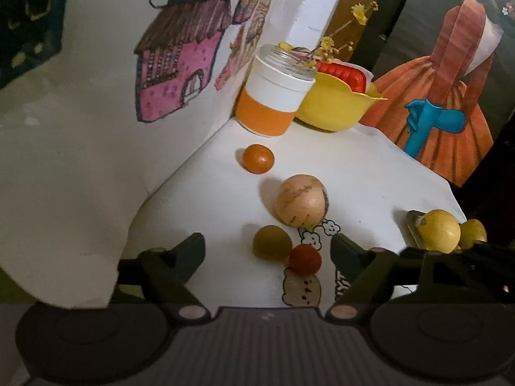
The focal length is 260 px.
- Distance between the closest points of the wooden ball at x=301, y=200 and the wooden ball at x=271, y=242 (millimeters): 26 millimeters
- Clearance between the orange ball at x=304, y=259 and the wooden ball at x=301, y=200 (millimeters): 27 millimeters
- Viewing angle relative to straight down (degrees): 51 deg
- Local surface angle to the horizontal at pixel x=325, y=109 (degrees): 70 deg
